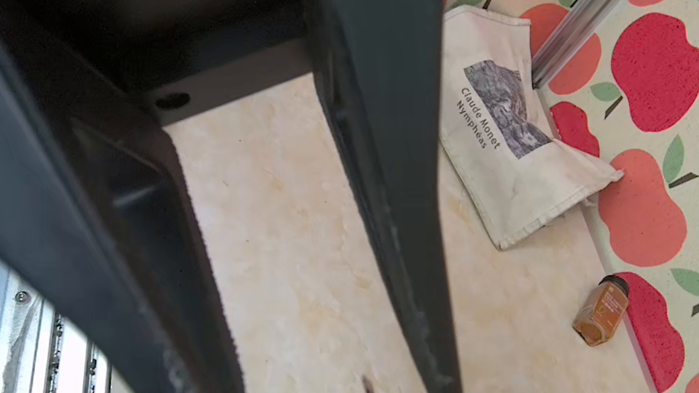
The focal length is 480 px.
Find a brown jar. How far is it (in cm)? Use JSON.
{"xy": [604, 307], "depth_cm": 68.9}
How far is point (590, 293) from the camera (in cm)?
75.0
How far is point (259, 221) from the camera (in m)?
0.582
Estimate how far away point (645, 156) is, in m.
0.776
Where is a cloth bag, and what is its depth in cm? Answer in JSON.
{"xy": [524, 174], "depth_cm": 70.3}
